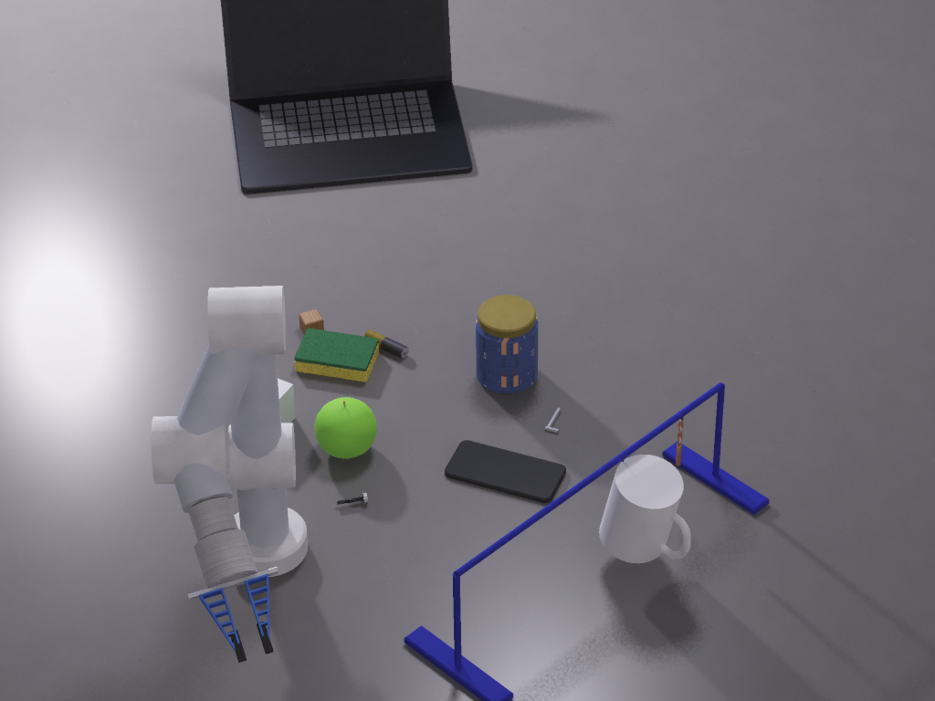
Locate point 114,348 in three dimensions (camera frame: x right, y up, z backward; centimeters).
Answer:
(-49.4, 0.3, -372.7)

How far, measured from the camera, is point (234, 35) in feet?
13.483

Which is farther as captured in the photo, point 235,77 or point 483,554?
point 235,77

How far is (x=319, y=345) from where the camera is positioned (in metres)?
3.686

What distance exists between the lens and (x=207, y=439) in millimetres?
3163

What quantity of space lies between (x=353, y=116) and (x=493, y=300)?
621 millimetres

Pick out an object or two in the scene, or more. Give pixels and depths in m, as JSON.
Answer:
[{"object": "jar", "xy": [507, 344], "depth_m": 3.578}, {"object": "laptop", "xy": [341, 92], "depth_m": 4.170}]

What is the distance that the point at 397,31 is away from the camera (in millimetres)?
4143

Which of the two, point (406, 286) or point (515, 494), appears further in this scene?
point (406, 286)

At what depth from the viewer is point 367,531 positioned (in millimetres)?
3444

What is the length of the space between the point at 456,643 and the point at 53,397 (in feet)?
2.488

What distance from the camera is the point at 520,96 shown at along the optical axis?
4177 mm

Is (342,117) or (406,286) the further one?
(342,117)

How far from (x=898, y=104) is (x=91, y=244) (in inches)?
49.87

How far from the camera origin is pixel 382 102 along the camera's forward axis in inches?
163.24

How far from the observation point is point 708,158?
4.048 meters

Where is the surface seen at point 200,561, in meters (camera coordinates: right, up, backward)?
(-0.316, -0.250, -3.147)

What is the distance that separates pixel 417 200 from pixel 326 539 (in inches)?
28.58
